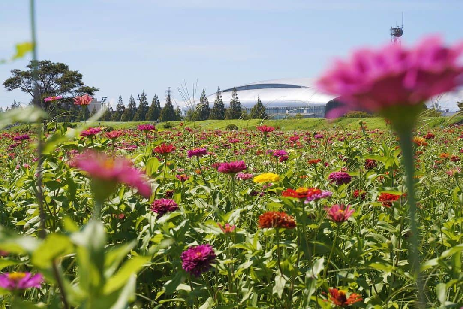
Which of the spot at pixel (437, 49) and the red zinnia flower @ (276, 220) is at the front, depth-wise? the spot at pixel (437, 49)
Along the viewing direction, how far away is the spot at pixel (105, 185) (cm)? ~97.9 centimetres
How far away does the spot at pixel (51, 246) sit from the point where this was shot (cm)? ~96.7 centimetres
